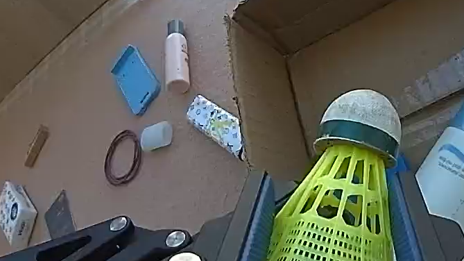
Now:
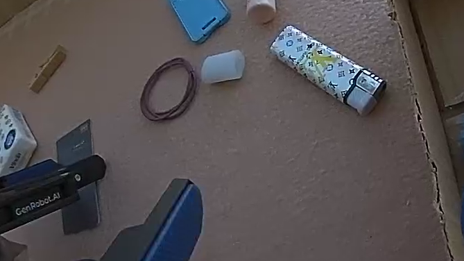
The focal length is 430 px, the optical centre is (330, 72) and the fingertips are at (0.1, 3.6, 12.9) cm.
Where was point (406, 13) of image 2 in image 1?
[267, 84]
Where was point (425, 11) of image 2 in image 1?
[297, 70]
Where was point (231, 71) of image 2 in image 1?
[160, 140]
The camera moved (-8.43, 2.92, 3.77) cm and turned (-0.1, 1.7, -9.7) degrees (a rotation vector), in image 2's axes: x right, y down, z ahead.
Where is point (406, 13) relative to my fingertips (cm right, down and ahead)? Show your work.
Match in image 1: (267, 84)
Lens distortion: small
Without the rotation = (267, 84) rotated by (0.1, -1.7, 9.7) degrees = (253, 71)
Shift in x = 253 - 406 = -153 px
Pixels from centre = 253 - 330 = -77 px
Depth = (focal length · move right - pixels from centre · move ahead) / shift = (430 · (-8.43) - (-77) · 3.77) / (-153) = (-3624.9 - (-290.29)) / (-153) = -3334.61 / (-153) = 21.8 cm
Right of the camera = (x - centre x) · depth / focal length = (406 - 330) · 21.8 / 430 = 3.9 cm
Down from the camera = (y - centre y) · depth / focal length = (13 - 72) · 21.8 / 430 = -3.0 cm
From the fingertips = (right, down, depth) - fingertips = (3.9, -3.0, 21.8) - (0.1, 3.6, 12.9) = (3.8, -6.6, 8.9) cm
If I closed now, would that point be between the fingertips? no
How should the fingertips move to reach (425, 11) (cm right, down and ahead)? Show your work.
Match in image 1: (297, 70)
Lens distortion: small
Without the rotation = (297, 70) rotated by (0.1, -1.7, 9.7) degrees = (285, 63)
Shift in x = 285 - 425 = -140 px
Pixels from centre = 285 - 330 = -45 px
Depth = (focal length · move right - pixels from centre · move ahead) / shift = (430 · (-8.43) - (-45) · 3.77) / (-140) = (-3624.9 - (-169.65)) / (-140) = -3455.25 / (-140) = 24.7 cm
Right of the camera ≈ 5.6 cm
Down from the camera ≈ -3.6 cm
From the fingertips = (right, down, depth) - fingertips = (5.6, -3.6, 24.7) - (0.1, 3.6, 12.9) = (5.5, -7.2, 11.8) cm
If I closed now, would that point be between the fingertips? no
